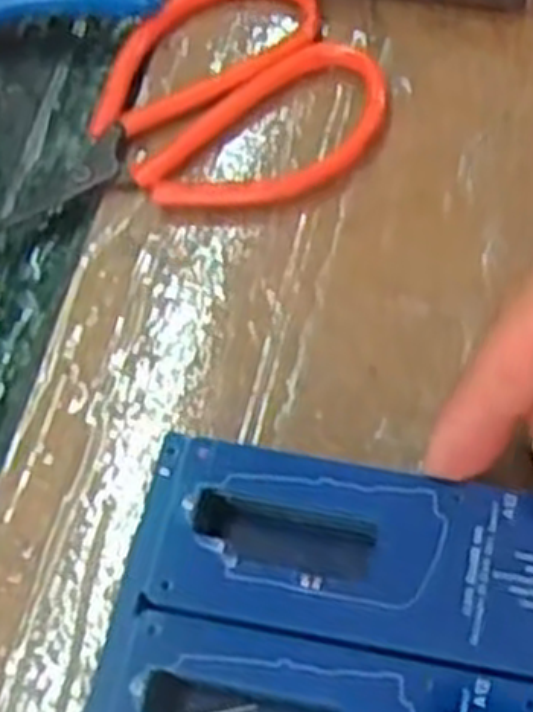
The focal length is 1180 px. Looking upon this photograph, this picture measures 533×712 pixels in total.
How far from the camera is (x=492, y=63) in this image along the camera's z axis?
1.099ft

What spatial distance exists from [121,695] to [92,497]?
5.4 cm

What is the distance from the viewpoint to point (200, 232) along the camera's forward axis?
32.2 centimetres

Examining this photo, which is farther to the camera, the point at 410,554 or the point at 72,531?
the point at 72,531

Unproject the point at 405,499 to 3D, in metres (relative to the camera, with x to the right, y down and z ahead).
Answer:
(0.032, 0.032, 0.267)

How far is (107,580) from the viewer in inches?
11.24

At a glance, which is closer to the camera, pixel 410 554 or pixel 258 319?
pixel 410 554

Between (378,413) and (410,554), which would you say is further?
(378,413)

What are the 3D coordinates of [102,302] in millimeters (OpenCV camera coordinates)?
(-43, -14, 317)

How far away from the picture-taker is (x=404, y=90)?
0.333 metres

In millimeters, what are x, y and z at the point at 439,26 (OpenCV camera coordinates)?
(51, -98, 342)

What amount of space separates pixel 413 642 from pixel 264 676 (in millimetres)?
33

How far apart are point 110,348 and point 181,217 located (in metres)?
0.042

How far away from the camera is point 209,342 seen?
309 mm

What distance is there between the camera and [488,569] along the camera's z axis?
0.848ft

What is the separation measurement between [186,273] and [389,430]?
0.071 m

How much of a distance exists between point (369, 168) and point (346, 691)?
5.60 inches

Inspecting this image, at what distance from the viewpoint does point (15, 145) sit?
0.348 meters

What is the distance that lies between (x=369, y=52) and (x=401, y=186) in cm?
4.9

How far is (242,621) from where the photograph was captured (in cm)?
26.2

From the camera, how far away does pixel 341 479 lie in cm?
27.1
